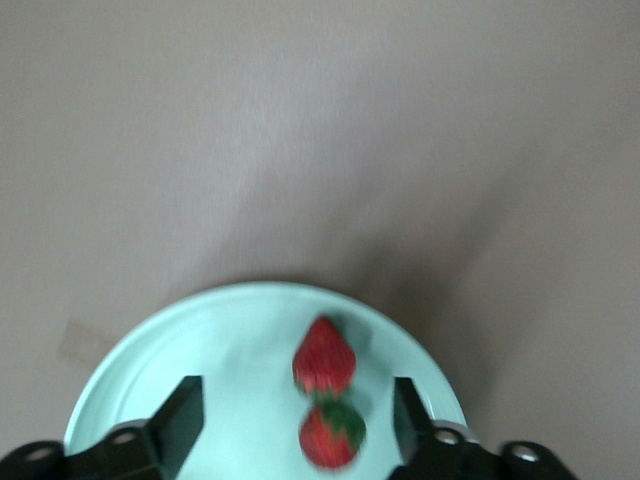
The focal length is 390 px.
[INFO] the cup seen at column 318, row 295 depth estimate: Not found
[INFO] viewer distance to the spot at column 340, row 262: 20.0 centimetres
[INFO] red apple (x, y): No red apple in view
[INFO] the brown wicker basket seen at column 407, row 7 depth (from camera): No brown wicker basket in this image
